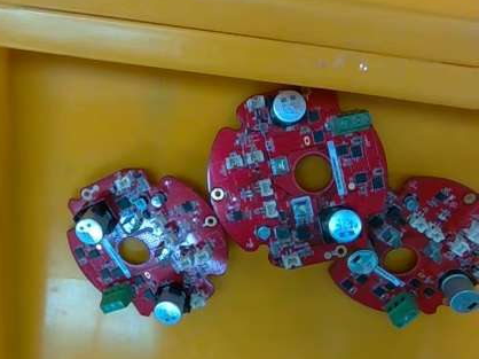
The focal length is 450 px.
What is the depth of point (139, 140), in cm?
24.3
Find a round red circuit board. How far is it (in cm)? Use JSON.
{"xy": [441, 226], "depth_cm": 24.0}
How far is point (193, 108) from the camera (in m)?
0.236
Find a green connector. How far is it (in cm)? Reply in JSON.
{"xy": [403, 307], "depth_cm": 25.9}
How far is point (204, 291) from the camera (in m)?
0.259
